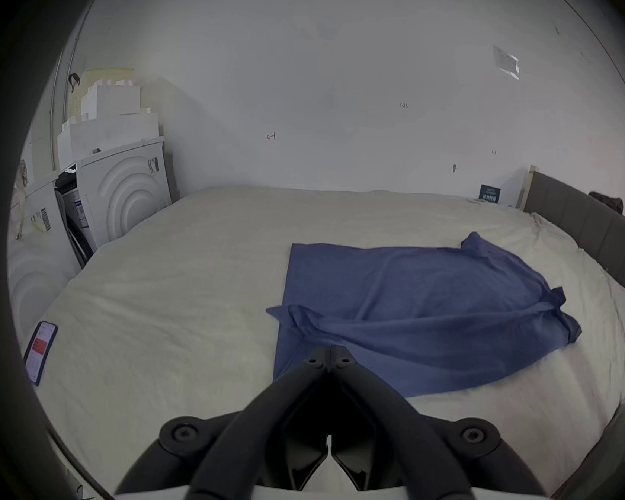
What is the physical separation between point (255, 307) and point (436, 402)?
300 millimetres

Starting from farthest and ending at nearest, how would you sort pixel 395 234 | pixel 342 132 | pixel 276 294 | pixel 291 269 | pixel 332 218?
pixel 342 132 → pixel 332 218 → pixel 395 234 → pixel 291 269 → pixel 276 294

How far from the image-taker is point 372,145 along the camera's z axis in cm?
93.1

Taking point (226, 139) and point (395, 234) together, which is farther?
point (226, 139)

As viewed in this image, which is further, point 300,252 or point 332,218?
point 332,218

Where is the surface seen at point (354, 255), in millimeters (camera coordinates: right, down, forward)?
(93, 11, 461)

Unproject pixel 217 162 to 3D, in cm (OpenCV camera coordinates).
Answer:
(-52.5, -47.6, 102.9)

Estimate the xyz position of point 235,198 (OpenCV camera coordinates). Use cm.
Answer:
(-33.3, -22.3, 86.0)

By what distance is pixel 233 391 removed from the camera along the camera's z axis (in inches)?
8.24

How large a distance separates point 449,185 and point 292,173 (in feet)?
2.84

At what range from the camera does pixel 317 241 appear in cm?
51.9

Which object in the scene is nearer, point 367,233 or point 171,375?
point 171,375

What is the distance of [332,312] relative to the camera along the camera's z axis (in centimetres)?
32.3

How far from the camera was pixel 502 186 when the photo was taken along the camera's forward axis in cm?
92.4

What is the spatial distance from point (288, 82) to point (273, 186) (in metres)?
0.55

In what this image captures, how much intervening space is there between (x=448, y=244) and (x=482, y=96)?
1.01 m

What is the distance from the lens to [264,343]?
27.3cm

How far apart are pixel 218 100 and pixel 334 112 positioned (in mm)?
601

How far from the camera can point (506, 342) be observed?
0.745 feet

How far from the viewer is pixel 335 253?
46.0cm

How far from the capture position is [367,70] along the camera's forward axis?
73.7 cm

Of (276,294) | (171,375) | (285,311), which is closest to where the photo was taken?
(171,375)

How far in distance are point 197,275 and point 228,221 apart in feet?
0.89
